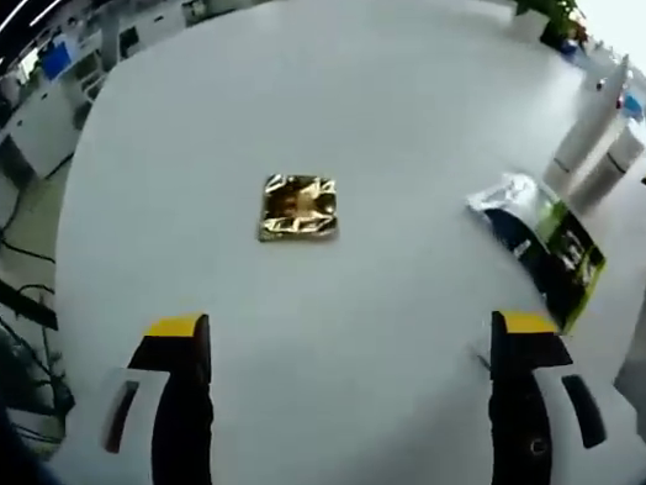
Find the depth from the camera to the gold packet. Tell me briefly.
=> Roughly 21.7 cm.
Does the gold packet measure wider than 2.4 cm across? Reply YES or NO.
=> YES
